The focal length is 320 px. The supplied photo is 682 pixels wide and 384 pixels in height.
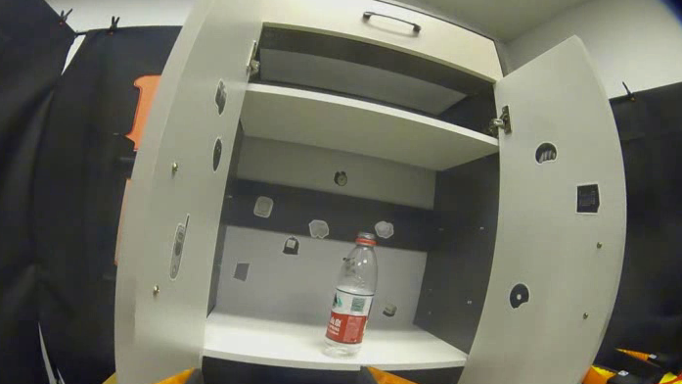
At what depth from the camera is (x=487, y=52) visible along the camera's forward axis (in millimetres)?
592

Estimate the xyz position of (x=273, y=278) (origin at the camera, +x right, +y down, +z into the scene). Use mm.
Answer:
(-148, 220, 662)

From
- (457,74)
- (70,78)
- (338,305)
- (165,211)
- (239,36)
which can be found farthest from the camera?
(70,78)

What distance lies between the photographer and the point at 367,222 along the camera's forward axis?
2.437 feet

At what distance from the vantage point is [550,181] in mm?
408

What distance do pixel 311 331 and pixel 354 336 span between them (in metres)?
0.149

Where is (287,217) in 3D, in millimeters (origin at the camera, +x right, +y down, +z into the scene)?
(-121, 66, 697)

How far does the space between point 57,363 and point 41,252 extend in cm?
44.0

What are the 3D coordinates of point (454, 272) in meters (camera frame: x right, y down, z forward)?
(0.251, 0.188, 0.626)

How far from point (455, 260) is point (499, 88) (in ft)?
1.381

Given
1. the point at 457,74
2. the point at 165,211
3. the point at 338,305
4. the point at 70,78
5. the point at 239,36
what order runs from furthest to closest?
1. the point at 70,78
2. the point at 457,74
3. the point at 338,305
4. the point at 239,36
5. the point at 165,211

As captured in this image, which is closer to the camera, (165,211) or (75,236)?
(165,211)

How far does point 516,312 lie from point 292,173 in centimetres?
56.5

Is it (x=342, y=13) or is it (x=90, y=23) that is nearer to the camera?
(x=342, y=13)

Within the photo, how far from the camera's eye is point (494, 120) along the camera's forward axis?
56.1 centimetres

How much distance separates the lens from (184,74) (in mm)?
180

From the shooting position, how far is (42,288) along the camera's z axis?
0.576 metres

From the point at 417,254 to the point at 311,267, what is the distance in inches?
10.69

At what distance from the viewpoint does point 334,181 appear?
74.5 centimetres

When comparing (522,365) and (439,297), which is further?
(439,297)

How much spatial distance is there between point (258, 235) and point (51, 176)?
27.70 inches

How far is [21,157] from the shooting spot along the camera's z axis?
0.539 metres

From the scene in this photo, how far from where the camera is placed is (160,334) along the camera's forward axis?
0.620 ft
